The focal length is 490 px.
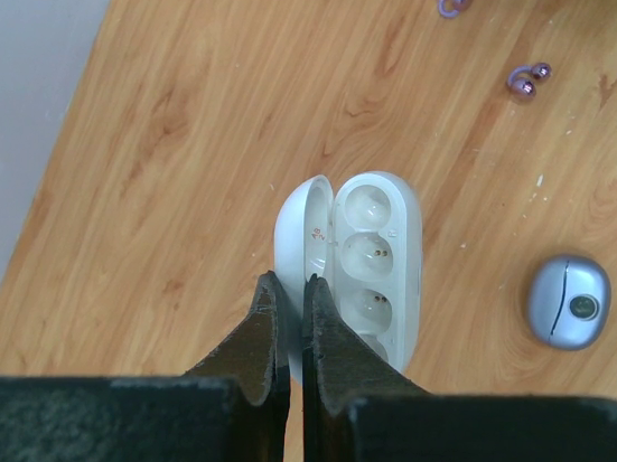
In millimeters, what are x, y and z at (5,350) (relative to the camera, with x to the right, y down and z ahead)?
(-375, 148, 588)

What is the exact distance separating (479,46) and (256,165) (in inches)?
8.30

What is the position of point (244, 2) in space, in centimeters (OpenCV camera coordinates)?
(-6.2, -22.0, 46.4)

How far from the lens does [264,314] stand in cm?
10.9

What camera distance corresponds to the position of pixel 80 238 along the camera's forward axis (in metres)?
0.542

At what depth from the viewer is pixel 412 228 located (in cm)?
14.6

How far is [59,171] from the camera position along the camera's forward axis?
1.846 feet

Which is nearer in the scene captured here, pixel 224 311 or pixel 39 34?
pixel 224 311

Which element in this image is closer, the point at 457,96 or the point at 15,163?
the point at 457,96

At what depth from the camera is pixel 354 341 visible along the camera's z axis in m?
0.095

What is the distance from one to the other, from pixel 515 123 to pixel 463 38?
0.262ft

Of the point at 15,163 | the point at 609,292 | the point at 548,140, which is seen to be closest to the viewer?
the point at 609,292

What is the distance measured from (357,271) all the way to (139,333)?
409mm

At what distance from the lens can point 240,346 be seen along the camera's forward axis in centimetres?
9.1

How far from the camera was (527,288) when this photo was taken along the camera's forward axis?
347 millimetres

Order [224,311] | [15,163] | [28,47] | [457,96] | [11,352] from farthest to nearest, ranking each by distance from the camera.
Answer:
[11,352] > [15,163] > [28,47] > [224,311] > [457,96]

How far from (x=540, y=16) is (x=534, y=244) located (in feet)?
0.547

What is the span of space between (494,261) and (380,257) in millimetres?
240

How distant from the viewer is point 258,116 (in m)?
0.451

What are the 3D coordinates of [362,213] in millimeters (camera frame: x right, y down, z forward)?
(16, -5, 147)

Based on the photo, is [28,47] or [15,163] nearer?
[28,47]

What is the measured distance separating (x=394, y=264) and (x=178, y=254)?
0.371 meters

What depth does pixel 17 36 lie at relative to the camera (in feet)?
1.587
